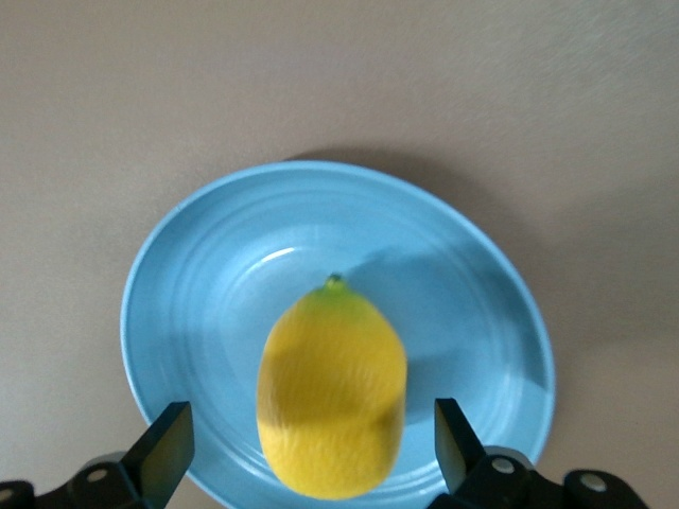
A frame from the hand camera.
What's the camera depth reading for the spot at 134,49?
Answer:
179 mm
What's the camera depth reading for the spot at 84,250?
Answer:
217 mm
So how far is the spot at 84,250 from the spot at 134,49?
Answer:
107 mm
Tell me the distance between the spot at 596,369 and the spot at 220,117.
Answer:
200 mm
What's the range from the camera to the spot at 249,265?
Answer:
187 mm
